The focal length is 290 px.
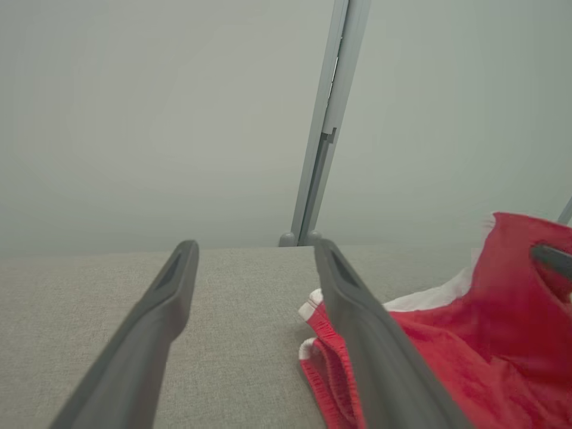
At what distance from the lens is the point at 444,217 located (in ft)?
2.979

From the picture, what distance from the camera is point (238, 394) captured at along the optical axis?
0.664 feet

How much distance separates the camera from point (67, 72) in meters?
0.448

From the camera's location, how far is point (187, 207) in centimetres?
62.2

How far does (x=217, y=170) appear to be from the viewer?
2.007ft

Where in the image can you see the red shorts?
(476, 358)

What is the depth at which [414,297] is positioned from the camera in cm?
30.8

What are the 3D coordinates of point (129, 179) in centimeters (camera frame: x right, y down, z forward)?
(-30.7, -7.0, 55.2)

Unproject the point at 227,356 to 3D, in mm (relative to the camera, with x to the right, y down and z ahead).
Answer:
(-47, 115, 230)

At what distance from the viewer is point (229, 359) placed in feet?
0.745

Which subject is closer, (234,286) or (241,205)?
(234,286)

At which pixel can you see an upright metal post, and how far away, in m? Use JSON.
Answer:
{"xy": [324, 119], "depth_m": 0.661}

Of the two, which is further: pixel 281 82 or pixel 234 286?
pixel 281 82

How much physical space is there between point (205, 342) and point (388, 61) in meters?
0.650

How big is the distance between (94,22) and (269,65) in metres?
0.295

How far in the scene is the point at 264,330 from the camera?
0.261 meters

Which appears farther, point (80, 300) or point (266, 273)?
point (266, 273)

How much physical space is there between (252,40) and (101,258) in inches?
17.65

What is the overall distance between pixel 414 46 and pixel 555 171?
2.323ft
